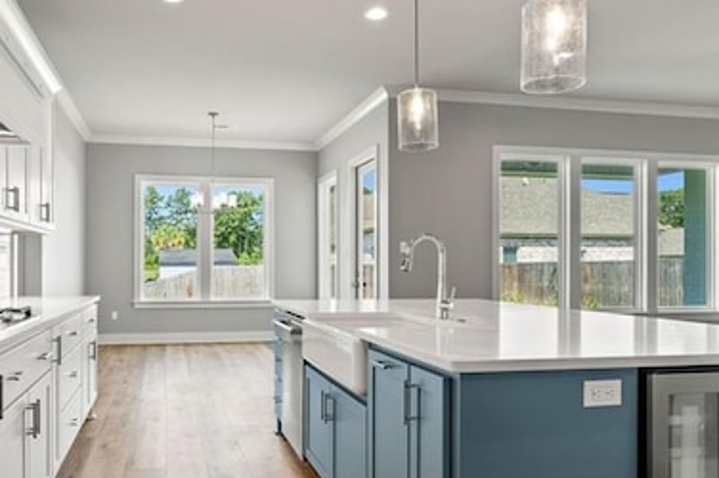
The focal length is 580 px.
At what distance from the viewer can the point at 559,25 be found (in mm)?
2309

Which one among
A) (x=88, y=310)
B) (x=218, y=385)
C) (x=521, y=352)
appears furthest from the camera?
(x=218, y=385)

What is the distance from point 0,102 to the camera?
1979 mm

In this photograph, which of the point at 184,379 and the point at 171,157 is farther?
the point at 171,157

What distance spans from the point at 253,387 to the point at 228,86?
280 centimetres

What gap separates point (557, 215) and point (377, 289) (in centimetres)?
200

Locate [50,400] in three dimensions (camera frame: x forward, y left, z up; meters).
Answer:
(2.50, 1.43, -0.75)

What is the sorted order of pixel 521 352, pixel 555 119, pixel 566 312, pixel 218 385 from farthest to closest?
pixel 555 119 > pixel 218 385 > pixel 566 312 > pixel 521 352

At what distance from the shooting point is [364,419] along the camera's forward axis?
221cm

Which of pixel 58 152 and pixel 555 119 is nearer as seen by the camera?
pixel 58 152

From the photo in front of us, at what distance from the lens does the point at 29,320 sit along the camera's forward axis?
2300 mm

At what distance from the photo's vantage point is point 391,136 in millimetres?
5665

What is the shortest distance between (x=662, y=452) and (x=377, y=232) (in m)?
4.40

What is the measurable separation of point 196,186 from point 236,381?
338 cm

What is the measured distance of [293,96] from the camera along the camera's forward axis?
5.85 metres

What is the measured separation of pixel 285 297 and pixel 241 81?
3.66 m

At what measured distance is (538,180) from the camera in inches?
249

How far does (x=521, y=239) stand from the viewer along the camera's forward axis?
20.4ft

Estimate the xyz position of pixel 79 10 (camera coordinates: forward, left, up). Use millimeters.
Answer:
(3583, 1815, 1480)

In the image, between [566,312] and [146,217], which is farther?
[146,217]

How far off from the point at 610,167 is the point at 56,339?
5.78 metres

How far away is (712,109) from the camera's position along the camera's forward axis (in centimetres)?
685

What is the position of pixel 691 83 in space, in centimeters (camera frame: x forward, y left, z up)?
(595, -301, 143)
